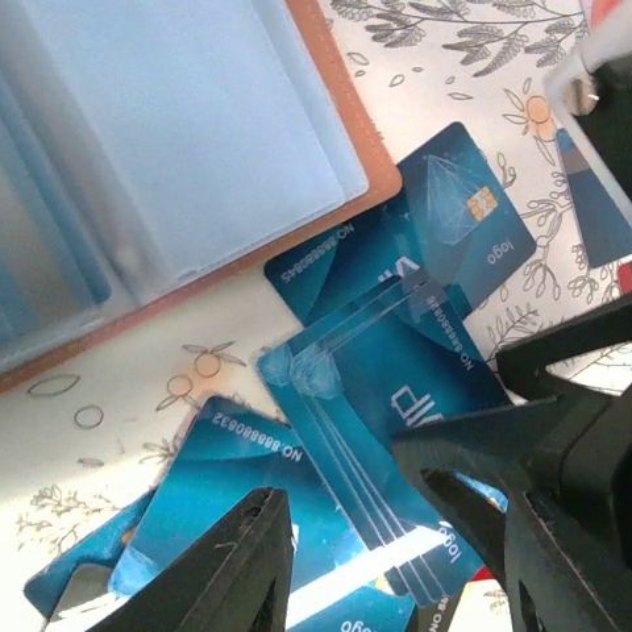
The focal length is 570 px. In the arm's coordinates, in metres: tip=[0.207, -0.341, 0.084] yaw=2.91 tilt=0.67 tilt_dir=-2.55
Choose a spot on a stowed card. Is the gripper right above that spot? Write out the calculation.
Stowed card: pixel (382, 369)
Going straight down, the gripper lands at: (278, 445)
Error right in the picture ≈ 0.033 m
Error up in the picture ≈ 0.020 m
Picture right, in the arm's axes = (cos(yaw), sin(yaw)) = (cos(2.91), sin(2.91)) = (-0.973, 0.230)
Picture up, in the arm's axes = (-sin(yaw), cos(yaw)) = (-0.230, -0.973)
Move = error right × picture right + error up × picture up = 0.033 × (-0.973, 0.230) + 0.020 × (-0.230, -0.973) = (-0.037, -0.012) m
Goal = tip + move = (0.207, -0.341) + (-0.037, -0.012) = (0.170, -0.353) m
Distance to move = √((-0.037)² + (-0.012)²) = 0.039 m
Lined up (within 0.02 m)? 0.039 ≥ 0.02, so no
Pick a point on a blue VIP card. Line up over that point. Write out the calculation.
Blue VIP card: pixel (448, 231)
Going straight down, the gripper lands at: (278, 445)
Error right in the picture ≈ 0.058 m
Error up in the picture ≈ 0.065 m
Picture right, in the arm's axes = (cos(yaw), sin(yaw)) = (cos(2.91), sin(2.91)) = (-0.973, 0.230)
Picture up, in the arm's axes = (-sin(yaw), cos(yaw)) = (-0.230, -0.973)
Move = error right × picture right + error up × picture up = 0.058 × (-0.973, 0.230) + 0.065 × (-0.230, -0.973) = (-0.071, -0.050) m
Goal = tip + move = (0.207, -0.341) + (-0.071, -0.050) = (0.136, -0.391) m
Distance to move = √((-0.071)² + (-0.050)²) = 0.087 m
Lined up already (within 0.02 m)? 0.087 ≥ 0.02, so no
